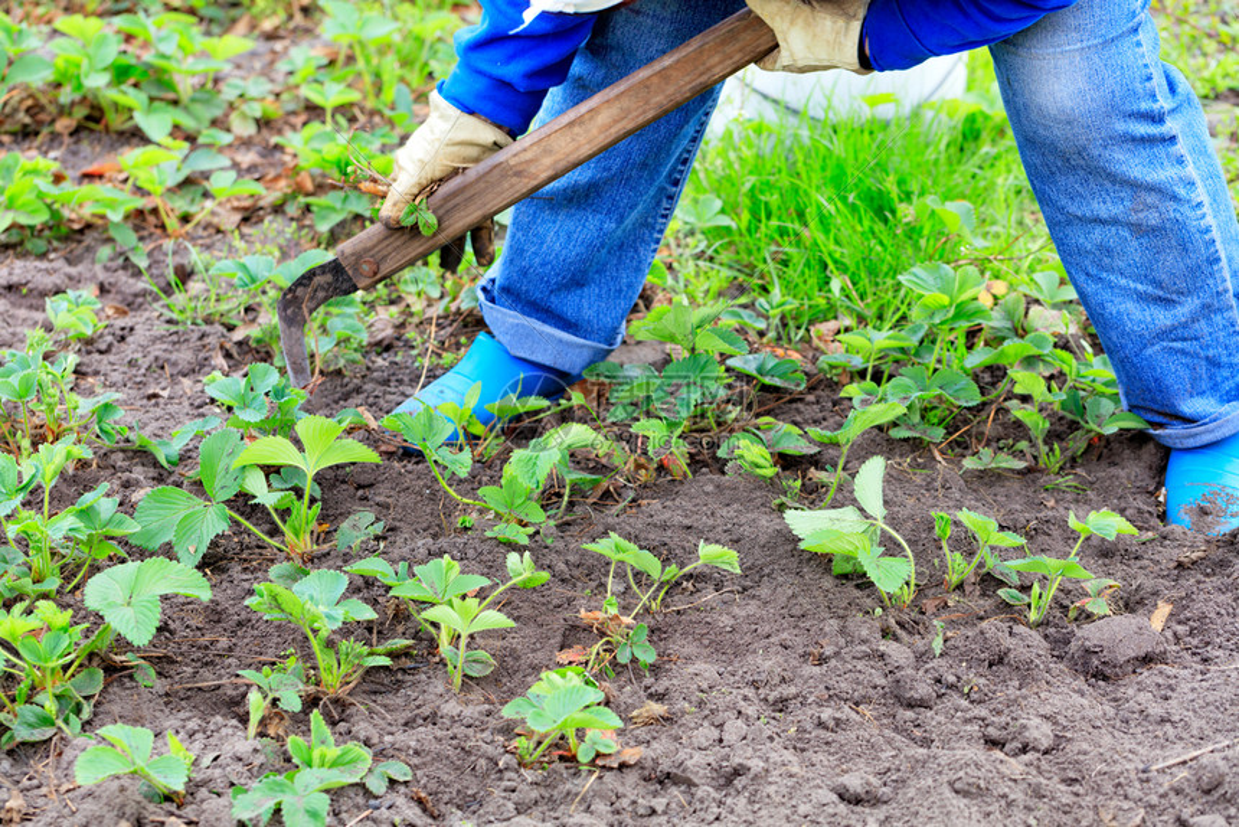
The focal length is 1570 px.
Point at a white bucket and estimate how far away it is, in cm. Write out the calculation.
Location: (839, 92)
Edges: (721, 104), (965, 81)
Apparent size = sqrt((965 - 721)^2 + (104 - 81)^2) = 245 px
Physical size: about 31.7 cm
Depth = focal length * physical size / apparent size = 1570 * 31.7 / 245 = 203.1 cm
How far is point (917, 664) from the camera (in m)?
1.307
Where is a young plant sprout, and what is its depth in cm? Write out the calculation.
Location: (455, 605)
Edges: (349, 568), (515, 624)
Apparent size = sqrt((515 - 349)^2 + (624 - 568)^2) = 175 px
Physical size: about 14.1 cm
Depth = focal length * physical size / apparent size = 1570 * 14.1 / 175 = 126.5 cm
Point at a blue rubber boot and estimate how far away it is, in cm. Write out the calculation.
Location: (491, 381)
Edges: (394, 411), (575, 376)
Apparent size = sqrt((575 - 394)^2 + (411 - 376)^2) = 184 px
Physical size: about 19.4 cm
Depth = focal length * physical size / apparent size = 1570 * 19.4 / 184 = 165.5 cm
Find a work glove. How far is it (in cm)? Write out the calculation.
Location: (440, 164)
Edges: (443, 267), (448, 103)
Apparent size = sqrt((448 - 443)^2 + (267 - 103)^2) = 164 px
Physical size: about 15.1 cm
Depth = focal length * physical size / apparent size = 1570 * 15.1 / 164 = 144.6 cm
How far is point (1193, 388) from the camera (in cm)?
147.5
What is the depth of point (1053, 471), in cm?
154.5
